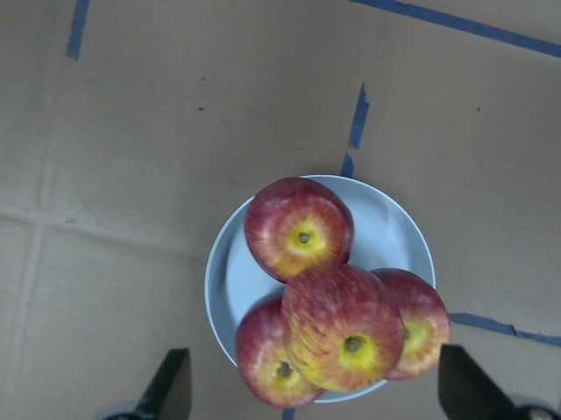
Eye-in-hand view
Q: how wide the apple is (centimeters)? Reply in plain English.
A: Best guess: 7.3 cm.
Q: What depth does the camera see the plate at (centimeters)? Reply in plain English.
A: Maybe 34.0 cm.
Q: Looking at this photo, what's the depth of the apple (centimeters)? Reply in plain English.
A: 22.8 cm, roughly.
